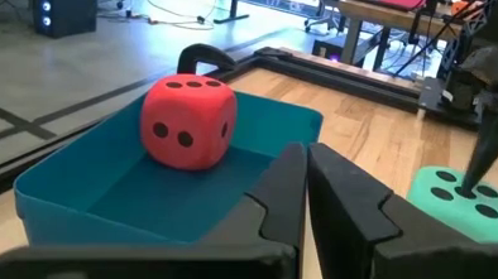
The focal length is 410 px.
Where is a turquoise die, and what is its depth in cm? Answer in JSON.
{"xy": [478, 213], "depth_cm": 30.2}
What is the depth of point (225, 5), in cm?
488.0
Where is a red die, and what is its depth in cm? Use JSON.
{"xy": [188, 104], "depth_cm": 39.6}
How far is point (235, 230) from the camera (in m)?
0.062
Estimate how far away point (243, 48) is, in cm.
379.1
